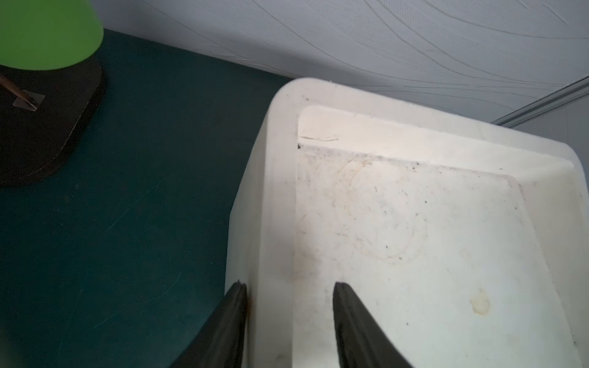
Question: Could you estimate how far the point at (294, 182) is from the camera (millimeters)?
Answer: 86 mm

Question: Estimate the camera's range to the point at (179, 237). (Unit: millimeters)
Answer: 306 mm

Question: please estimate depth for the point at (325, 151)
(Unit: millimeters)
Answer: 138 mm

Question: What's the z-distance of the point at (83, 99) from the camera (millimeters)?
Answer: 305 mm

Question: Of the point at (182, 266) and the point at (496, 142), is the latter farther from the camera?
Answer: nope

